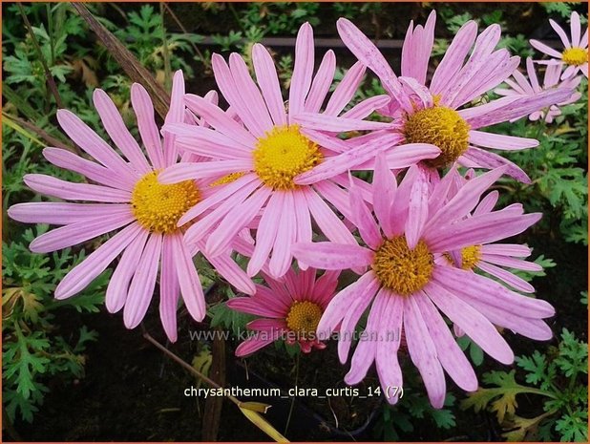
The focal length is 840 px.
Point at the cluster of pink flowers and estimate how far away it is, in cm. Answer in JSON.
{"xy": [319, 199], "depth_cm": 23.4}
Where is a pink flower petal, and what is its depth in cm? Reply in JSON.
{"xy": [63, 212], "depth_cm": 24.6}
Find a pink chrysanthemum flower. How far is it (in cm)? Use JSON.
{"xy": [274, 153], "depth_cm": 24.0}
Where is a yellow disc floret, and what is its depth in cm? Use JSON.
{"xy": [284, 157], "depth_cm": 23.9}
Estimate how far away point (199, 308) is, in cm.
23.3
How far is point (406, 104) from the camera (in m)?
0.239
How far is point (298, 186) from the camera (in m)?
0.239
